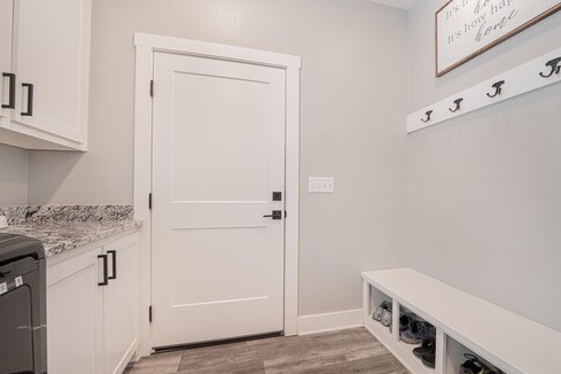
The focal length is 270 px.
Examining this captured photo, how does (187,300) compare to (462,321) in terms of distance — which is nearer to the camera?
(462,321)

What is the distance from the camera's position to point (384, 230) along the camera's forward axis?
2.16 metres

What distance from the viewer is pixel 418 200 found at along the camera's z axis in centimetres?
208

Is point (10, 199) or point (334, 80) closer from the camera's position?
point (10, 199)

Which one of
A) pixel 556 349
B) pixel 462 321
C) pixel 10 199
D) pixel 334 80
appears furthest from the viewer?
pixel 334 80

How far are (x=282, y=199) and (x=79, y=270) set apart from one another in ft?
3.95

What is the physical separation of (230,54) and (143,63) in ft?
1.81

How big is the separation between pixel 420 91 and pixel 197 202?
191 cm

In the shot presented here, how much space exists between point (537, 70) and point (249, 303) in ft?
7.20

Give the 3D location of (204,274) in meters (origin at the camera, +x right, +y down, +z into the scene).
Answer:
(-0.50, 0.61, 1.95)

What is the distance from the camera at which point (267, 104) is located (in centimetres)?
203

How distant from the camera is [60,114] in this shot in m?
1.58

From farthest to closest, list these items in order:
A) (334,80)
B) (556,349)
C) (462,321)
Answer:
(334,80) > (462,321) > (556,349)

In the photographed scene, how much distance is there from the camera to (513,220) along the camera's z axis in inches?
51.4

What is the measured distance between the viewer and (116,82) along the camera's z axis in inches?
74.7

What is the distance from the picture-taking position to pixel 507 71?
1.34 metres

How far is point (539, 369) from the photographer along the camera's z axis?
0.87 meters

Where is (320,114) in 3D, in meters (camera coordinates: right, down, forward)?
(0.33, -0.57, 2.09)

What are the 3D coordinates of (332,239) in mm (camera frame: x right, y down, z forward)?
(427, 413, 2096)

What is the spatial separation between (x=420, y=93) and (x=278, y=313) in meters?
2.05

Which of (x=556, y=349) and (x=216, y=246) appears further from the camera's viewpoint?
(x=216, y=246)

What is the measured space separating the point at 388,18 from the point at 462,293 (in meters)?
2.22

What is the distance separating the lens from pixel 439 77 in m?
1.87
